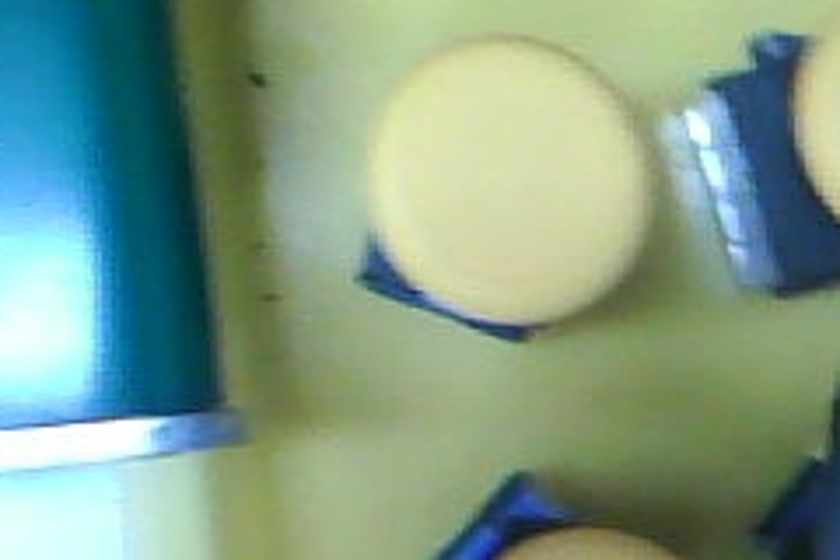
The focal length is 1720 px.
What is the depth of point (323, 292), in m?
0.302
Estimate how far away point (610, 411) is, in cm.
29.8
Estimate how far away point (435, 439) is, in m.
0.298
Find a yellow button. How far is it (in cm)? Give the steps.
Position in the image: (509, 173)
Opposite edges: (406, 80), (611, 285)
Apparent span = sqrt((611 - 406)**2 + (285 - 80)**2) = 290 px
Physical span ~ 3.8 cm
Distance from the camera = focal length * physical span / apparent span = 1720 * 3.8 / 290 = 22.5 cm
